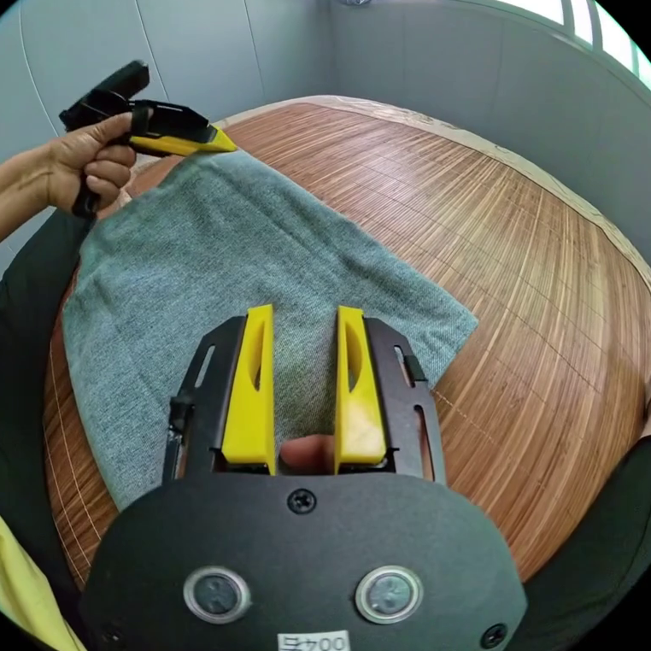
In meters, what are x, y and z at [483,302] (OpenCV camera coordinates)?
(0.180, -0.025, 0.241)

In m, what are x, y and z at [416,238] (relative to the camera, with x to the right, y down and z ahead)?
(0.121, -0.113, 0.292)

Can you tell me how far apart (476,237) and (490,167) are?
0.30 m

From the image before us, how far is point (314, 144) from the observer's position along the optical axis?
45.8cm

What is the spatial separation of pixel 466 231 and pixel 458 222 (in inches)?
0.79

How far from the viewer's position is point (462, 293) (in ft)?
0.81

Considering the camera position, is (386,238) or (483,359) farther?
(386,238)

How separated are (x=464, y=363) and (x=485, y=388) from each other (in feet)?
0.10

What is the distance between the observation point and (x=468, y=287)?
0.826 feet

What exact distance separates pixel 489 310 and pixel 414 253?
0.367ft

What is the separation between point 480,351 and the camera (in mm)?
214

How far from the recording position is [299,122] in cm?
55.4

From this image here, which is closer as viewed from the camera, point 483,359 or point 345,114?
point 483,359

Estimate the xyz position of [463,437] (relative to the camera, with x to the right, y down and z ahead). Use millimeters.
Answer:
(121, 96, 176)

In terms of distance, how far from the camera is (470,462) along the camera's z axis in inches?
6.50

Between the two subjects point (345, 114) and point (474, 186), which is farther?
point (345, 114)

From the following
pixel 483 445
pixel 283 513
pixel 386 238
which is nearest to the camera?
pixel 283 513

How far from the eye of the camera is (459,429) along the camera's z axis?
180 mm

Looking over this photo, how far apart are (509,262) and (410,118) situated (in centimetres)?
62.4

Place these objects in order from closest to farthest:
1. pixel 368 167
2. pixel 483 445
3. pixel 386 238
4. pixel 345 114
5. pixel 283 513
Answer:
pixel 283 513 < pixel 483 445 < pixel 386 238 < pixel 368 167 < pixel 345 114

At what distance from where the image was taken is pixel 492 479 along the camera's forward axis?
0.15 metres

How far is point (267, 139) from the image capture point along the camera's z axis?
496mm

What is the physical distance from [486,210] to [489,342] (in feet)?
0.82
